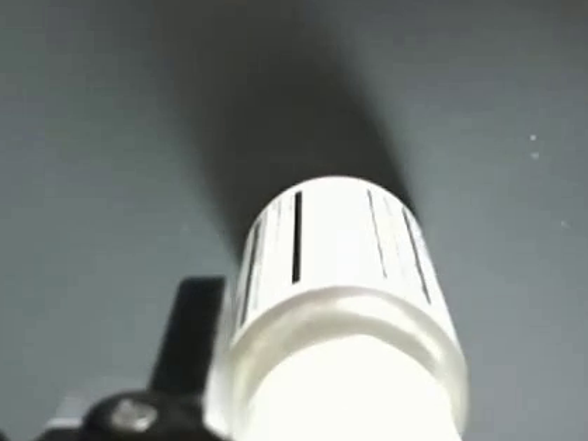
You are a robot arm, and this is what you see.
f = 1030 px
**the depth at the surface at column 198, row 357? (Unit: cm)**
Looks like 13.0 centimetres.

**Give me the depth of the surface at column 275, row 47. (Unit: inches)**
About 10.5 inches from the camera.

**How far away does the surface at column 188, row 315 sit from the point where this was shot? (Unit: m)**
Approximately 0.140 metres.

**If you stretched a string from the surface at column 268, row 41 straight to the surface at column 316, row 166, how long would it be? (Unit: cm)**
That's roughly 3.6 centimetres.

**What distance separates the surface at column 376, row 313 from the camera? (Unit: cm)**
20.6 centimetres.

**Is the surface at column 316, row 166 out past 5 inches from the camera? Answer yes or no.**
Yes.

